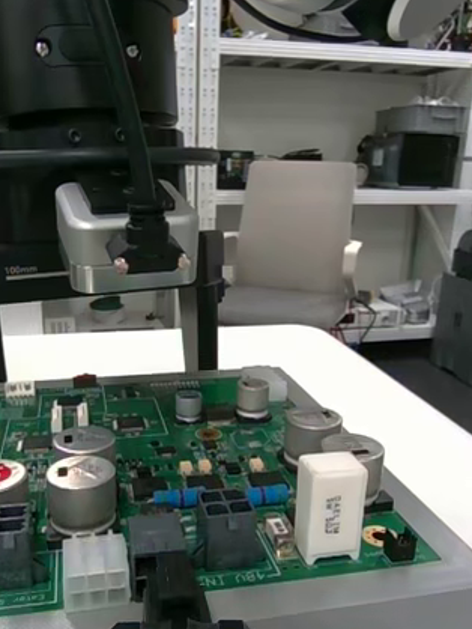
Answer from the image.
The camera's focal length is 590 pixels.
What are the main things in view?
Circuit board, white table, chair, shelves, camera-like device
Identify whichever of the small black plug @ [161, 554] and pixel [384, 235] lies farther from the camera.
Pixel [384, 235].
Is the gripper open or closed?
It isn't clear, because the gripper's jaws can't be made out well enough in the photo.
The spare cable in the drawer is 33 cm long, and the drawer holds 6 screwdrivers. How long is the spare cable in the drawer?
33 cm
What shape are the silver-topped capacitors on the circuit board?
Short cylinders
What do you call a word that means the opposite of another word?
An antonym
